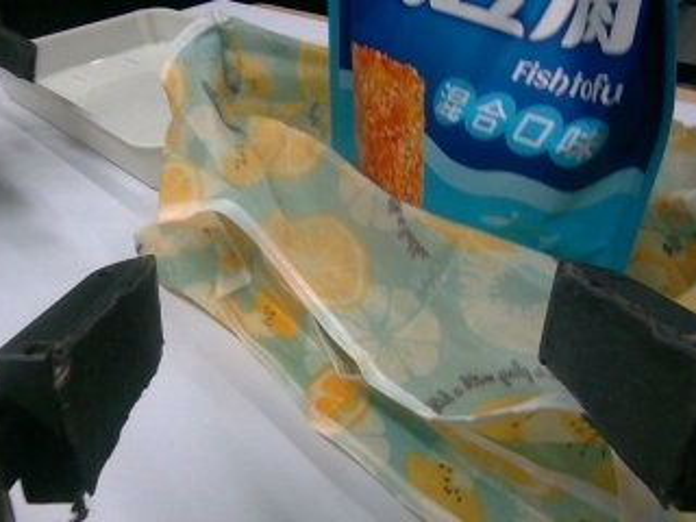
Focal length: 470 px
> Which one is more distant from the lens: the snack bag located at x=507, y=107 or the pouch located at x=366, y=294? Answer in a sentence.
Of the snack bag located at x=507, y=107 and the pouch located at x=366, y=294, the camera is farther from the pouch.
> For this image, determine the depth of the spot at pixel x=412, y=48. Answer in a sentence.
Seen from the camera, the spot at pixel x=412, y=48 lies at a depth of 182mm.
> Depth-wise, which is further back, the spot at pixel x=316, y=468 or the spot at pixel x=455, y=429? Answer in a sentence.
For the spot at pixel x=316, y=468 versus the spot at pixel x=455, y=429, the deeper object is the spot at pixel x=316, y=468.
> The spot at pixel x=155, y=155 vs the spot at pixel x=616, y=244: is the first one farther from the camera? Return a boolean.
True
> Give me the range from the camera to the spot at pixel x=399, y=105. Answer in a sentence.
Relative to the camera, the spot at pixel x=399, y=105 sits at a depth of 192mm.
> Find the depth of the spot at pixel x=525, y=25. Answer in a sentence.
The distance between the lens and the spot at pixel x=525, y=25 is 154mm.
